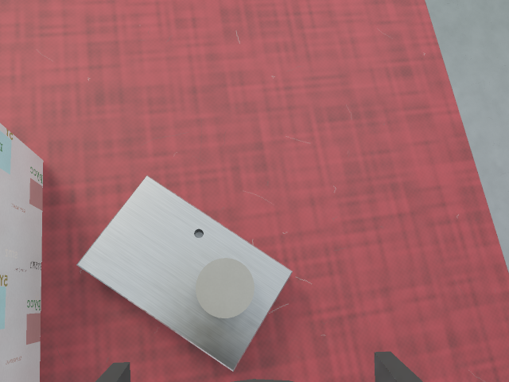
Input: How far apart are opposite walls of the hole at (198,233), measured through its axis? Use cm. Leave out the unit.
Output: 0.4
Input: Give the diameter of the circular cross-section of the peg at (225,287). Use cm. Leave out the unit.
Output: 2.5
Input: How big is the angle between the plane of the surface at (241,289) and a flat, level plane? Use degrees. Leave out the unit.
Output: 0
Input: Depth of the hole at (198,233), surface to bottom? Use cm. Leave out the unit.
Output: 0.8
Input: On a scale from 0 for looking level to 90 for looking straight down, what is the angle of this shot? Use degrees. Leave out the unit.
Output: 73
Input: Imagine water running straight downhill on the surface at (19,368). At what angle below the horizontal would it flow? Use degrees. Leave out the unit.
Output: 90
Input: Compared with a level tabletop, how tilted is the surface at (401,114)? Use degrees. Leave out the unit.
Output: 0
